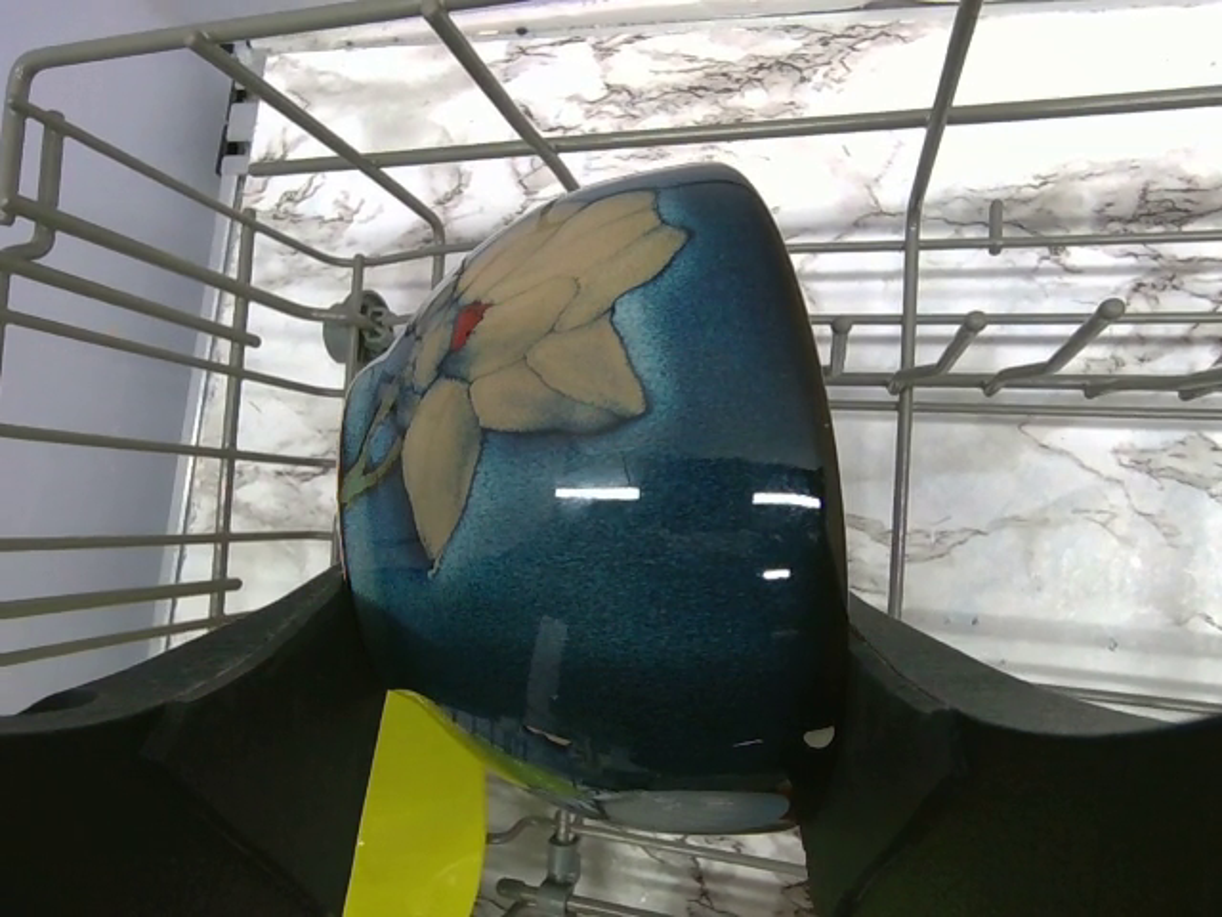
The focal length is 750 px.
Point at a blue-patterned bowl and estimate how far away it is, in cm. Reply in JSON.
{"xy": [592, 526], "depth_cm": 9.6}
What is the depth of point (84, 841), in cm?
6.1
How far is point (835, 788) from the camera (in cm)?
10.1
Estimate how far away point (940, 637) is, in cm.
27.1
